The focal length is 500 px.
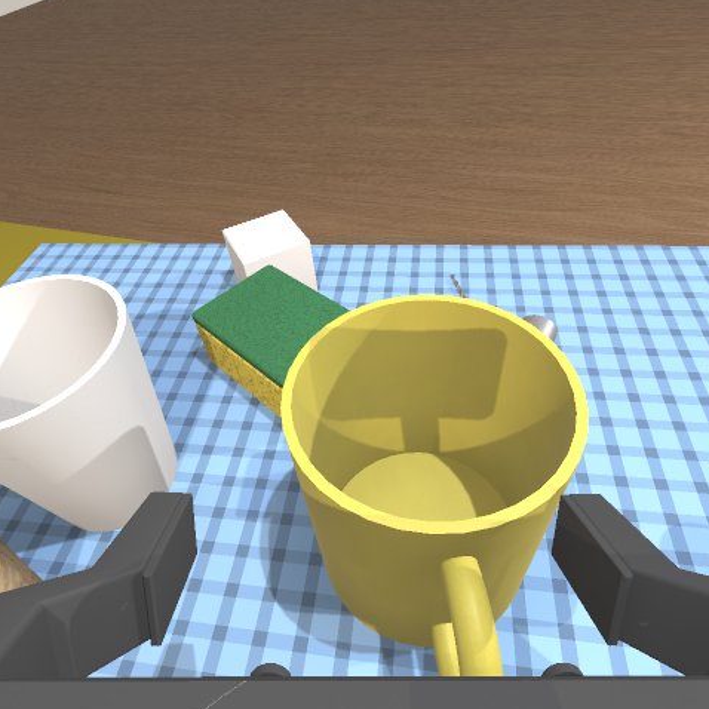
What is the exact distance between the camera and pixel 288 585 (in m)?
0.207

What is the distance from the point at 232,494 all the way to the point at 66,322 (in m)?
0.109

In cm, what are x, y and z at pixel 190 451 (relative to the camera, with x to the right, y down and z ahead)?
(-8.5, 5.0, 25.6)

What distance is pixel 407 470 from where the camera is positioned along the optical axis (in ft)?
0.772

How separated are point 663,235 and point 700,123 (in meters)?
0.765

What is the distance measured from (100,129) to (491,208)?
183.4 centimetres

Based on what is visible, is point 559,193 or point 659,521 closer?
point 659,521

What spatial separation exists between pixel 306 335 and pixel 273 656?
14.1 cm

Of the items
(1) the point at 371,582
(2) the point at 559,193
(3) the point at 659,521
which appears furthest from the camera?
(2) the point at 559,193

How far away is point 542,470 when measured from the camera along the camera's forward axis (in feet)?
0.566

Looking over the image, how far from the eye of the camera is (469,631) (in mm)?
113

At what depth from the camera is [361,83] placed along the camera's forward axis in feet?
7.873

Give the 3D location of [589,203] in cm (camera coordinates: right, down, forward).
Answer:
(70.8, -45.4, 153.8)

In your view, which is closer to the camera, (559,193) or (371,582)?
(371,582)

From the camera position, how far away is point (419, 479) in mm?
232

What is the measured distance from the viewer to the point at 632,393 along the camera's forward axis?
0.859 feet

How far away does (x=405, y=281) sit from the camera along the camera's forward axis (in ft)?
1.113
